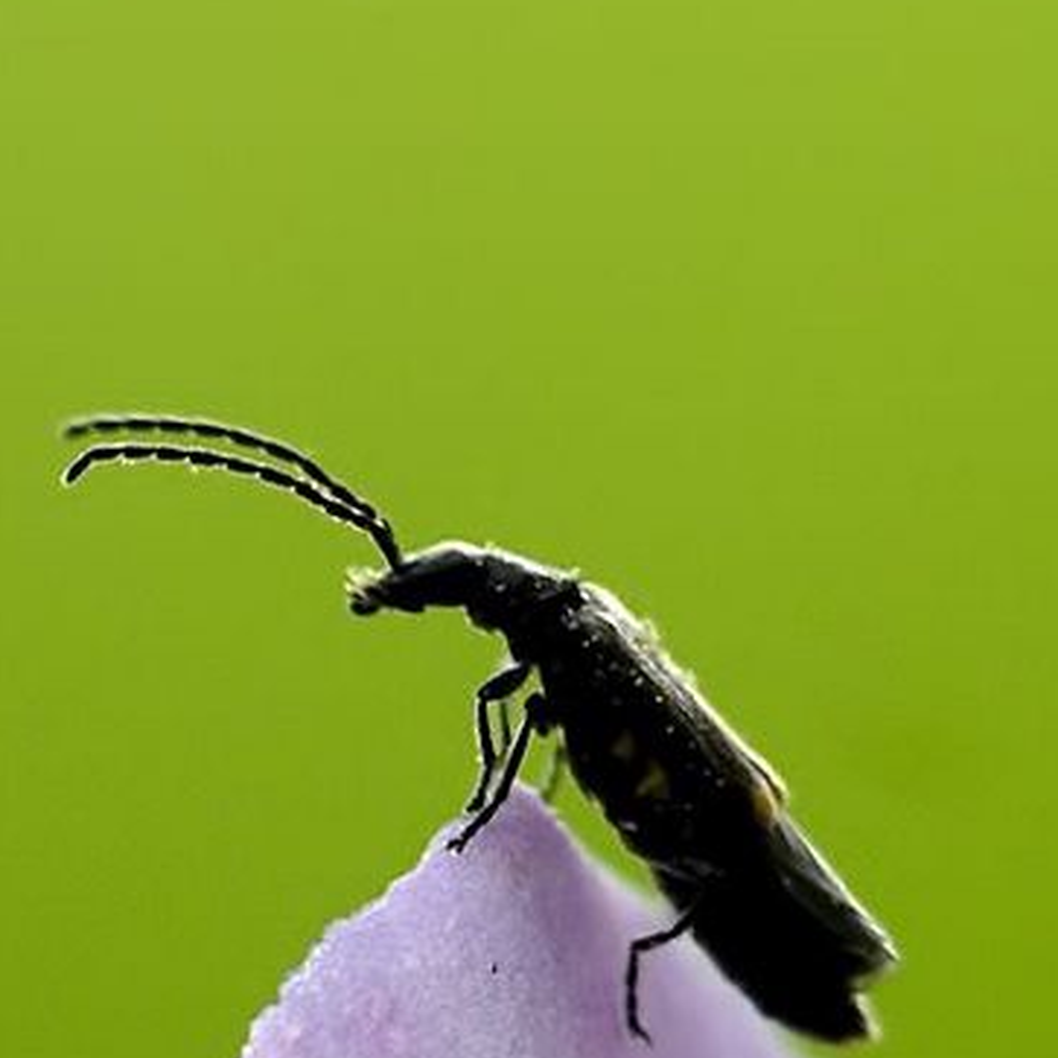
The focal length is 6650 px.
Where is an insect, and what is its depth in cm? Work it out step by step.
Position in the image: (596, 727)
Endpoints: (85, 415), (872, 1018)
Size in pixels = √((872 − 85)² + (1018 − 415)²) = 991 px
Real size ≈ 1.0 cm
Distance = focal length × real size ÷ size in pixels = 6650 × 1.0 ÷ 991 = 6.7 cm
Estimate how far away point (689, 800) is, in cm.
7.0
